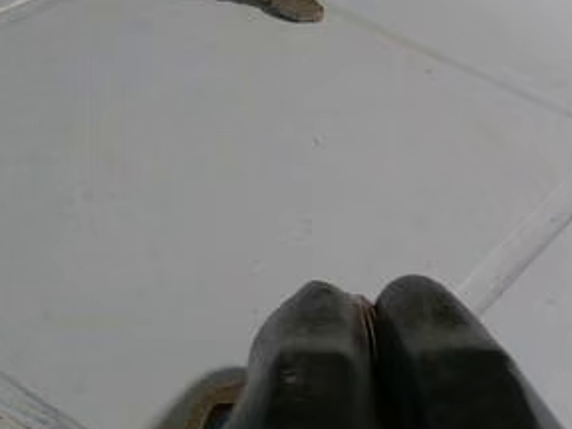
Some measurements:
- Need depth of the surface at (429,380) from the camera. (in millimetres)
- About 72 mm.
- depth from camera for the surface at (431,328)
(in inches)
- About 3.3 in.
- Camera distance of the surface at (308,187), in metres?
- About 0.140 m.
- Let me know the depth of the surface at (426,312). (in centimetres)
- About 9.2 cm.
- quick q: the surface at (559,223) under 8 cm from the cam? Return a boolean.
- False
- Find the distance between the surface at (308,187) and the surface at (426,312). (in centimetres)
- About 5.3 cm.
